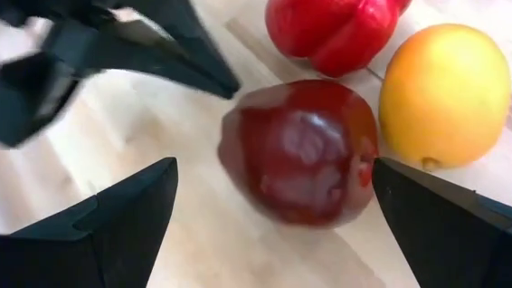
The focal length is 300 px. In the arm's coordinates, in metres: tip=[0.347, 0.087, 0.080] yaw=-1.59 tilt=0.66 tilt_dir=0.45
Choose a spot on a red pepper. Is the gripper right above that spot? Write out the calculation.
Red pepper: pixel (337, 6)
Where the gripper would land: (292, 175)
Gap right in the picture: about 0.024 m
Gap up in the picture: about 0.076 m
Picture right, in the arm's axes = (cos(yaw), sin(yaw)) = (cos(-1.59), sin(-1.59)) = (-0.019, -1.000)
Picture up, in the arm's axes = (-sin(yaw), cos(yaw)) = (1.000, -0.019)
Move = gap right * picture right + gap up * picture up = 0.024 * (-0.019, -1.000) + 0.076 * (1.000, -0.019) = (0.076, -0.025) m
Target = tip + move = (0.347, 0.087) + (0.076, -0.025) = (0.423, 0.062) m
Length of the move = sqrt(0.076^2 + (-0.025)^2) = 0.080 m
Lined up (within 0.02 m)? 0.080 >= 0.02, so no
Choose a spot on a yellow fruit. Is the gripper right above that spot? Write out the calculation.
Yellow fruit: pixel (446, 92)
Where the gripper would land: (292, 175)
Gap right in the picture: about 0.066 m
Gap up in the picture: about 0.035 m
Picture right, in the arm's axes = (cos(yaw), sin(yaw)) = (cos(-1.59), sin(-1.59)) = (-0.019, -1.000)
Picture up, in the arm's axes = (-sin(yaw), cos(yaw)) = (1.000, -0.019)
Move = gap right * picture right + gap up * picture up = 0.066 * (-0.019, -1.000) + 0.035 * (1.000, -0.019) = (0.034, -0.067) m
Target = tip + move = (0.347, 0.087) + (0.034, -0.067) = (0.381, 0.020) m
Length of the move = sqrt(0.034^2 + (-0.067)^2) = 0.075 m
Lined up (within 0.02 m)? 0.075 >= 0.02, so no
